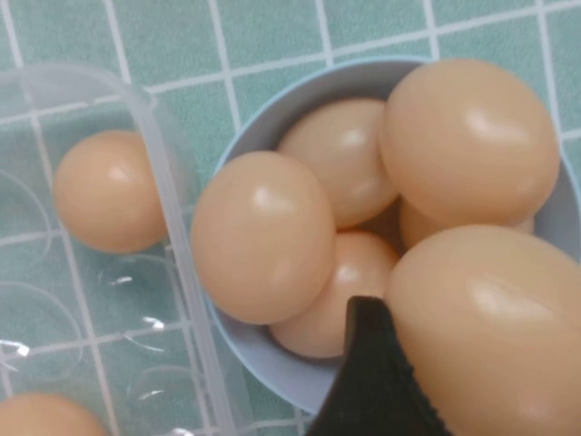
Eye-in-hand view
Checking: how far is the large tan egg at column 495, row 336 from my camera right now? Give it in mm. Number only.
105
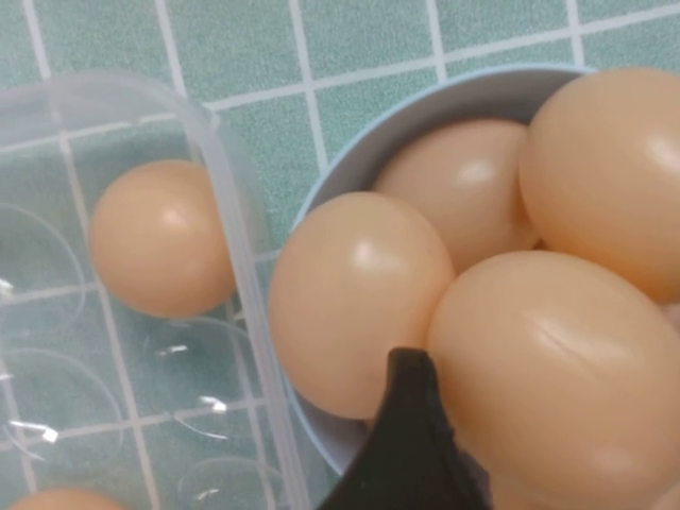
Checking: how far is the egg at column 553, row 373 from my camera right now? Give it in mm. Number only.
113
